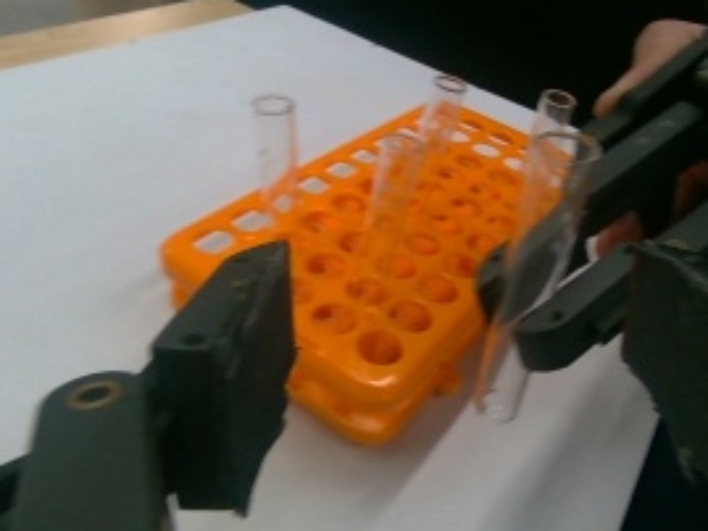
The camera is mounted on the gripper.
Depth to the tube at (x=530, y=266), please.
The tube at (x=530, y=266) has a depth from the camera of 13.9 cm.
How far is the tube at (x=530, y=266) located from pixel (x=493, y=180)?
distance from the tube at (x=530, y=266) to pixel (x=493, y=180) is roughly 20.1 cm
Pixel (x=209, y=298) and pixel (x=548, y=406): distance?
From pixel (x=209, y=298) to pixel (x=548, y=406) it is 22.5 cm.
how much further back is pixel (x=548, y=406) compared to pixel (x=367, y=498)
Pixel (x=548, y=406) is more remote from the camera than pixel (x=367, y=498) by 4.3 cm.
